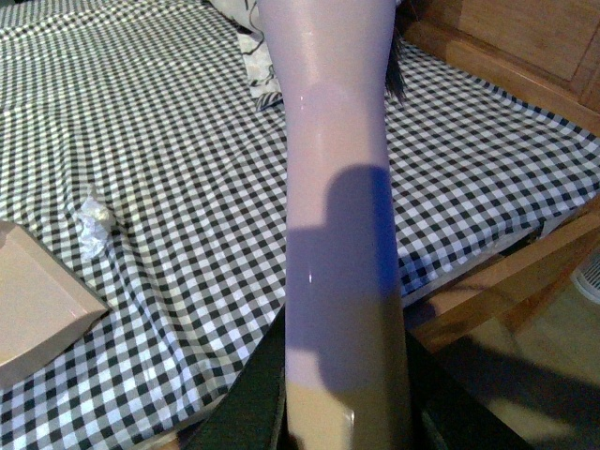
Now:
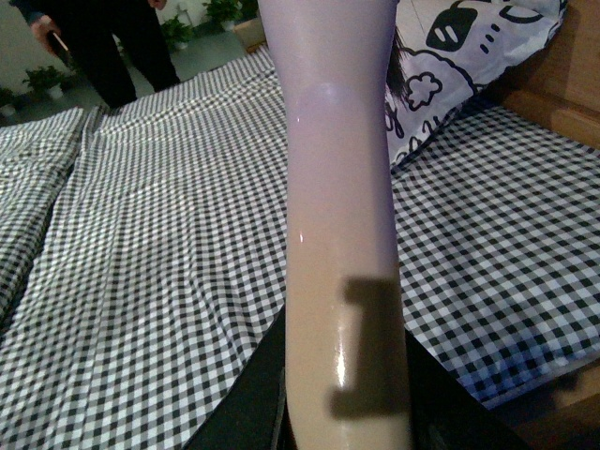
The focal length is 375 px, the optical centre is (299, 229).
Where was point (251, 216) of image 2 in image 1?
[139, 143]
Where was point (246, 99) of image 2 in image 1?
[133, 18]
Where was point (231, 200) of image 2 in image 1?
[115, 126]
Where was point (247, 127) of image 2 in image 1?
[136, 49]
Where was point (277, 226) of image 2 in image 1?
[170, 153]
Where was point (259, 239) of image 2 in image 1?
[148, 167]
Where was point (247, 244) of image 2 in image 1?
[135, 172]
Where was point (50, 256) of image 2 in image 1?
out of view
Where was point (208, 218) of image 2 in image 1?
[87, 147]
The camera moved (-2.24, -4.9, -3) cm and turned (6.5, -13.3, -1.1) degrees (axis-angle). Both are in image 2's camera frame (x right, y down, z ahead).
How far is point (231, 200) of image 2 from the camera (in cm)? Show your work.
In image 1: (115, 126)
Lens distortion: small
With the camera's turn undone = (115, 126) rotated by (-6.5, 13.3, 1.1) degrees = (218, 174)
Parallax in y = 174 − 200 = -26 px
Pixels from centre = 174 − 229 = -55 px
Depth = (focal length × move down − pixels from centre × move ahead) ÷ parallax = (375 × (-4.9) − (-55) × (-3)) ÷ (-26) = (-1837.5 − 165) ÷ (-26) = -2002.5 ÷ (-26) = 77.0 cm
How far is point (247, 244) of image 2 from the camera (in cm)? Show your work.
In image 1: (135, 172)
Lens distortion: small
With the camera's turn undone = (135, 172) rotated by (-6.5, 13.3, 1.1) degrees = (233, 215)
Parallax in y = 215 − 244 = -29 px
Pixels from centre = 215 − 229 = -14 px
Depth = (focal length × move down − pixels from centre × move ahead) ÷ parallax = (375 × (-4.9) − (-14) × (-3)) ÷ (-29) = (-1837.5 − 42) ÷ (-29) = -1879.5 ÷ (-29) = 64.8 cm
